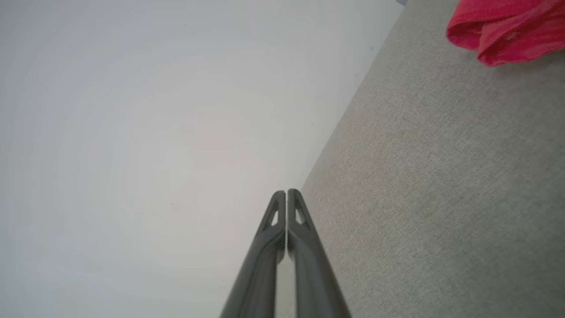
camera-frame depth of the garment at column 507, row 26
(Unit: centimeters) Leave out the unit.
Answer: 11.9
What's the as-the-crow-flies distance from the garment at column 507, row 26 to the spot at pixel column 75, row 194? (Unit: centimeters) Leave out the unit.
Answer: 85.6
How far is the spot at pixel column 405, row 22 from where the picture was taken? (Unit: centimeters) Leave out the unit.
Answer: 30.7
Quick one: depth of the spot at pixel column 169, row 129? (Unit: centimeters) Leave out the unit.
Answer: 54.2
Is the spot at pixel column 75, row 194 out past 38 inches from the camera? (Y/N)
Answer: N
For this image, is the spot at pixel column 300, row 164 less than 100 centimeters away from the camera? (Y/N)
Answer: Y
